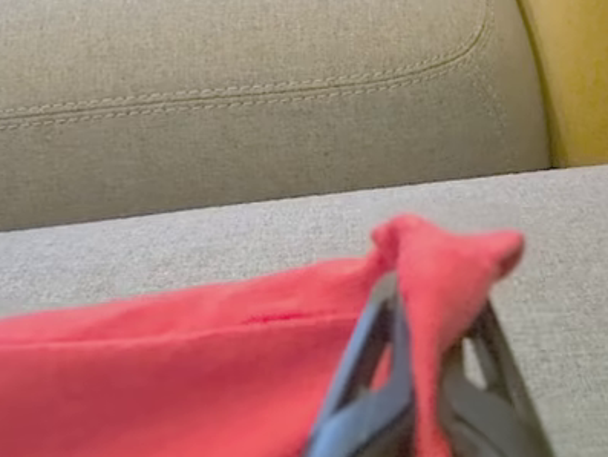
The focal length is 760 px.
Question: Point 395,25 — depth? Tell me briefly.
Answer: Close to 40.0 centimetres.

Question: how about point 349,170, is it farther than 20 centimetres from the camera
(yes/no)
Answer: yes

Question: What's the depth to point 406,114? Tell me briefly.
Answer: It's 38.8 centimetres away.

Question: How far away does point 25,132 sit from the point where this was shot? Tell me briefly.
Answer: It's about 41.0 centimetres away.

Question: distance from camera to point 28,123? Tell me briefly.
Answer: Close to 40.9 centimetres.

